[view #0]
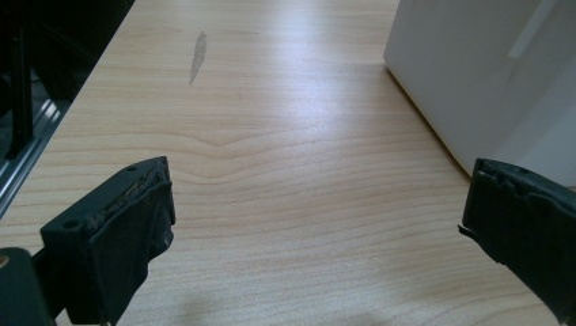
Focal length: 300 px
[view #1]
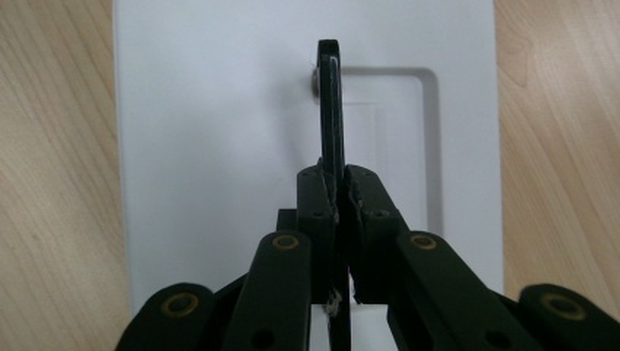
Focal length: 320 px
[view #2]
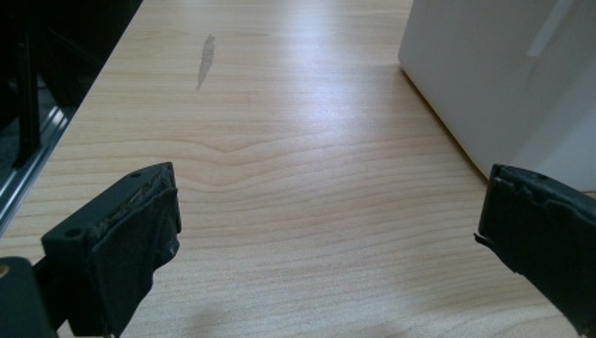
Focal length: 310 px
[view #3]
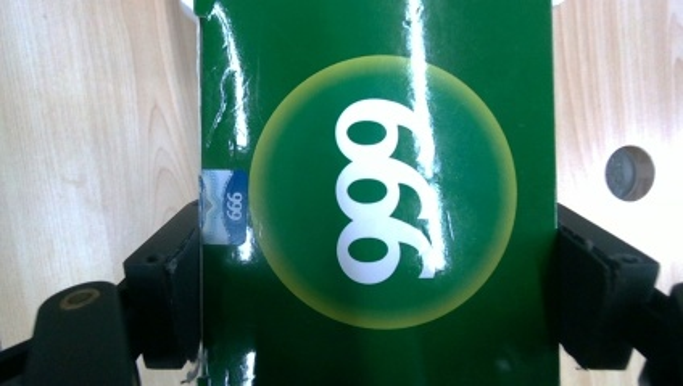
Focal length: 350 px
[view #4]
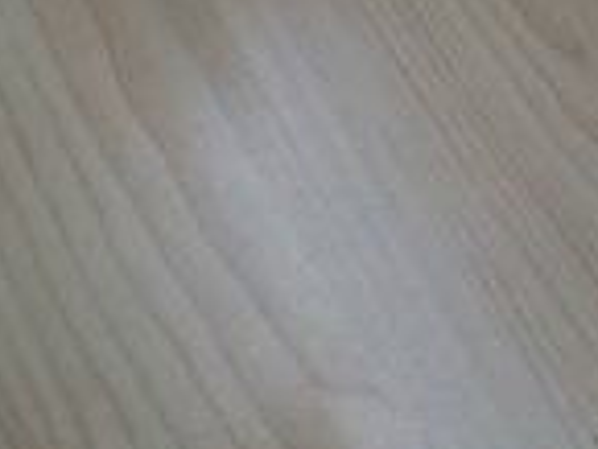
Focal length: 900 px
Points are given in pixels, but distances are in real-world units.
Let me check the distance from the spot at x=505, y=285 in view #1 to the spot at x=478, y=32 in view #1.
about 14.6 cm
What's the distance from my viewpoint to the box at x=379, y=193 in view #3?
about 7.7 cm
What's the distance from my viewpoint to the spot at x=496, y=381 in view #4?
about 21.9 cm
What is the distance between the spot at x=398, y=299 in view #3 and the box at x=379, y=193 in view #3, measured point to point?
about 2.4 cm
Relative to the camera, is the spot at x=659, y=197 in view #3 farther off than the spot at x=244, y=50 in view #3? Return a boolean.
true
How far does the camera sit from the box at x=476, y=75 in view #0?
about 16.0 cm
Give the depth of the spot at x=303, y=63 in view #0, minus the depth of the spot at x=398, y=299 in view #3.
17.5 cm
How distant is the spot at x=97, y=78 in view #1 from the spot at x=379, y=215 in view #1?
about 15.3 cm
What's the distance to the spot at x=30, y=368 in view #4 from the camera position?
about 20.5 cm
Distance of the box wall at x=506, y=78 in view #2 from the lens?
about 15.1 cm
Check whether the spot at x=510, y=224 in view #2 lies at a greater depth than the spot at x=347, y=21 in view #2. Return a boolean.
false
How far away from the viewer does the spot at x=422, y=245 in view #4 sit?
about 22.4 cm
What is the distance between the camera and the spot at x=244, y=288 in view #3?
about 7.7 cm
